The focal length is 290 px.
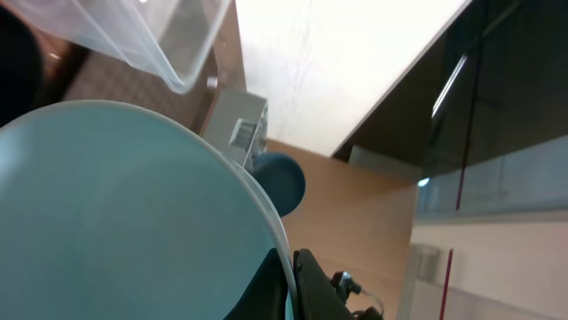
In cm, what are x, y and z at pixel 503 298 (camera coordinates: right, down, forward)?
(152.6, 96.4, 200.0)

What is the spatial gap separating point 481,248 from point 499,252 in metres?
0.156

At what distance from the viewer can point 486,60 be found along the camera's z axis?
241.7cm

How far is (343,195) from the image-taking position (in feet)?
4.012

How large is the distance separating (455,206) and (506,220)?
52.1cm

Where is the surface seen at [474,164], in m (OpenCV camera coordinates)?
(1.598, 0.028, 2.428)

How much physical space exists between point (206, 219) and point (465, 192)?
9.355ft

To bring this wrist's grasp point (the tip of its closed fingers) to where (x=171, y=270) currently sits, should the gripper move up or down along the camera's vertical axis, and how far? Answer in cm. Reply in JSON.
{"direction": "down", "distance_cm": 2.0}

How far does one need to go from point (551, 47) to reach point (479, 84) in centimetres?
60.1

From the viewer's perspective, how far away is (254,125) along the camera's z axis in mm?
607

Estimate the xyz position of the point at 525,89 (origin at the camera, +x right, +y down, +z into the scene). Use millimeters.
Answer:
(1719, -511, 2044)

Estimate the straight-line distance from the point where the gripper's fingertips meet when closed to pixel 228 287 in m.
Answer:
0.055

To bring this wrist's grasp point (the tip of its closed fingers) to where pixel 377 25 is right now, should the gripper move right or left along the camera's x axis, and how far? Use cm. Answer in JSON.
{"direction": "right", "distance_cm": 15.9}

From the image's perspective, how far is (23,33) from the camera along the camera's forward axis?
0.580 feet

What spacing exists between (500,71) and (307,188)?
82.63 inches

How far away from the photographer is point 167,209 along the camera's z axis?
13.3 centimetres

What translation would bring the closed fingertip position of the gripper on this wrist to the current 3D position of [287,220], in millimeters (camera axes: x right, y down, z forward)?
(8, 209, 1086)

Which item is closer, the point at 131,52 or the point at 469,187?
the point at 131,52

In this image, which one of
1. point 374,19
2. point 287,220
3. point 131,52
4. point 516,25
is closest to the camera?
point 131,52

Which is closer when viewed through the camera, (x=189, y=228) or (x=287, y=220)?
(x=189, y=228)

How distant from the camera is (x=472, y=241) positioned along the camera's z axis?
2.331 meters

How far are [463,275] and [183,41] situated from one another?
2847 mm

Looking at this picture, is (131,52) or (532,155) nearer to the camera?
(131,52)

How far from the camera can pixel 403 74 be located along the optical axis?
0.613 m

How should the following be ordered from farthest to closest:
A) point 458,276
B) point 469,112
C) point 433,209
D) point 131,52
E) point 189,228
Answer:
point 433,209, point 469,112, point 458,276, point 131,52, point 189,228

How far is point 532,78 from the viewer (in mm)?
2007

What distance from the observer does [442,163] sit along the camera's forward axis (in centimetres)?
264.8
